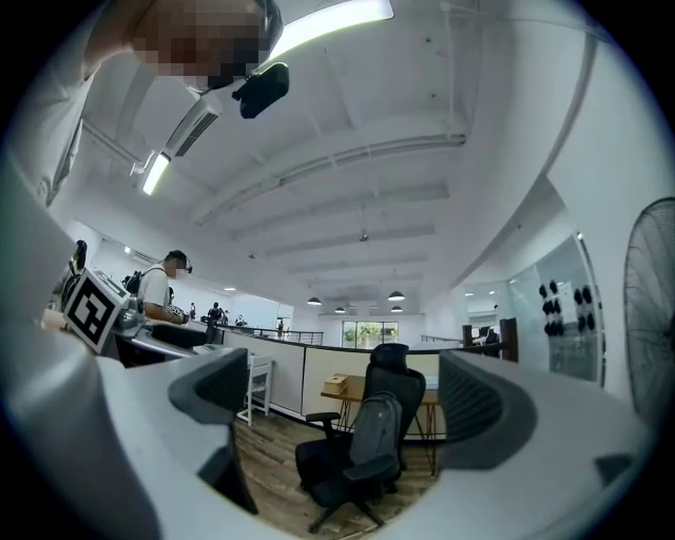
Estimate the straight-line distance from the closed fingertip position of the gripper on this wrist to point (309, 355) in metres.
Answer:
2.023

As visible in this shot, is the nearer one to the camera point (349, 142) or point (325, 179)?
point (349, 142)

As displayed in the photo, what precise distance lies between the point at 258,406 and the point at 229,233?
4526 mm

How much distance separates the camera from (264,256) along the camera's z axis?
215.20 inches

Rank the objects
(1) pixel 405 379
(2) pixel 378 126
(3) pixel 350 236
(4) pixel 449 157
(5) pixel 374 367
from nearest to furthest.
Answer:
(1) pixel 405 379, (5) pixel 374 367, (2) pixel 378 126, (4) pixel 449 157, (3) pixel 350 236

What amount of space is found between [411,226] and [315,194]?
248.4 cm

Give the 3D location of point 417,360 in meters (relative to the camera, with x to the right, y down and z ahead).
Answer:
(0.821, 0.929, 1.449)

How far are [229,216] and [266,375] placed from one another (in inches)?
148.22

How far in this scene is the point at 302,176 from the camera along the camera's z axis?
2211mm

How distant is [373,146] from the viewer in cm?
174.2

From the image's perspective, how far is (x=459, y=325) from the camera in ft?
10.697

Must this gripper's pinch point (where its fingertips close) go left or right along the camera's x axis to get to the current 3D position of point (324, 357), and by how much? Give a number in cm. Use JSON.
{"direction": "left", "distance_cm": 16.7}

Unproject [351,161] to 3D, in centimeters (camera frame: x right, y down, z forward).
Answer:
(17.9, -152.8, 195.3)

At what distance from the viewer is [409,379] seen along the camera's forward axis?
0.735 metres

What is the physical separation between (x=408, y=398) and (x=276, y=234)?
4688 mm

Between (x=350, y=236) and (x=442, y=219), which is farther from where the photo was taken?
(x=350, y=236)

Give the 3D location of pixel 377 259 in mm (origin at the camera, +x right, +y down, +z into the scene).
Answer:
(1325, -408, 5423)

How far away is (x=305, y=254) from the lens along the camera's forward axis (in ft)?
17.641

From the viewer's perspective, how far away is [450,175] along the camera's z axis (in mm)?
2154

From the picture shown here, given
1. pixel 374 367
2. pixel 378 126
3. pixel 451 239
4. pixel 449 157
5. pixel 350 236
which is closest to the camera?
pixel 374 367

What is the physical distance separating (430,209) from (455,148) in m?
1.673

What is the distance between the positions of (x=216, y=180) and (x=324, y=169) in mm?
2105

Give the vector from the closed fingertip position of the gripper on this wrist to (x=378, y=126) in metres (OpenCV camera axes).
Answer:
(0.484, -1.829, 1.402)

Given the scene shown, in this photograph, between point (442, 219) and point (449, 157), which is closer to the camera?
point (449, 157)

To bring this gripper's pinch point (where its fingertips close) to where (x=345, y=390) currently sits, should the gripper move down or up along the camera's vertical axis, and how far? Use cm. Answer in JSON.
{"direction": "down", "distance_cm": 92.7}

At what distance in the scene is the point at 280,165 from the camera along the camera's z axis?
2.048 meters

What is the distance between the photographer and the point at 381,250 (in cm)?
487.8
